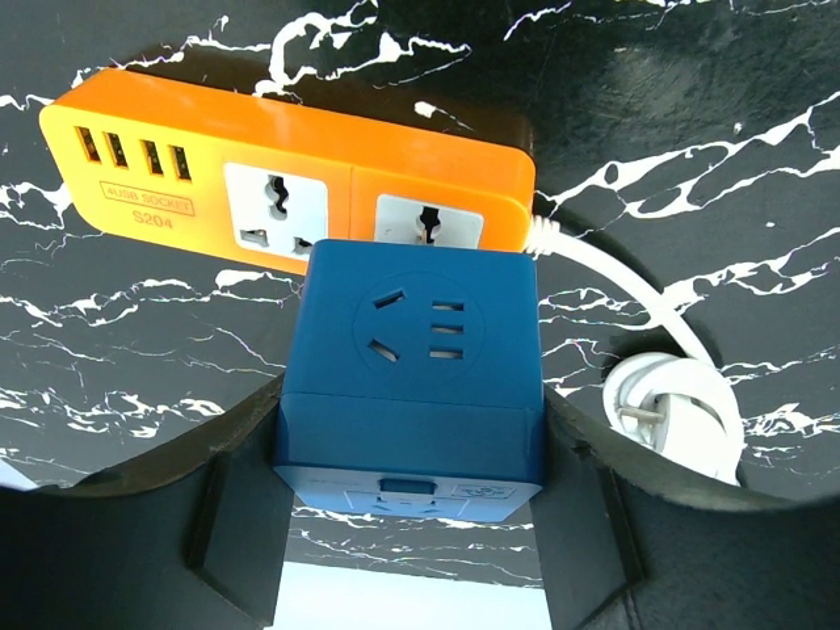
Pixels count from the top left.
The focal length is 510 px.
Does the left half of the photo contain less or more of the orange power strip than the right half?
more
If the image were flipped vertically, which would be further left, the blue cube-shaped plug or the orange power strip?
the orange power strip
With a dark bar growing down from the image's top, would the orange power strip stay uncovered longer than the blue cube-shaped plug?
no
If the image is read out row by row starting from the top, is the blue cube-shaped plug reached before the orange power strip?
no
